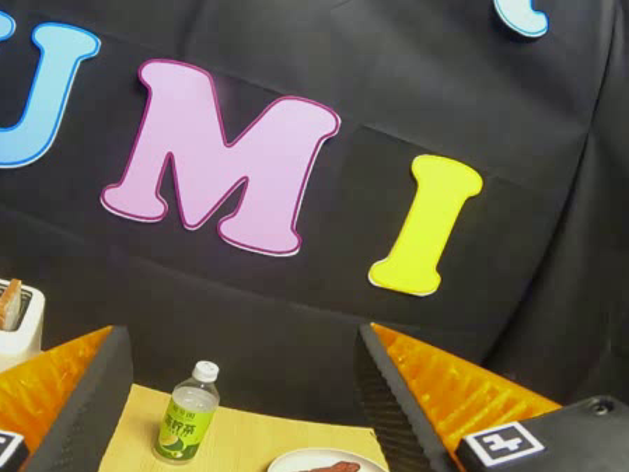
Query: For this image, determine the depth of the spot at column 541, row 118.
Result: Around 0.861 m.
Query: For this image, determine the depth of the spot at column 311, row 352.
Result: Around 0.866 m.
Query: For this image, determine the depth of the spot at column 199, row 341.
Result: Around 0.808 m.
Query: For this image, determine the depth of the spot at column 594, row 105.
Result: Around 0.898 m.
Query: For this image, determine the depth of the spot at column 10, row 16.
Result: Around 0.574 m.
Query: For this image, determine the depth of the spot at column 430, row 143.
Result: Around 0.811 m.
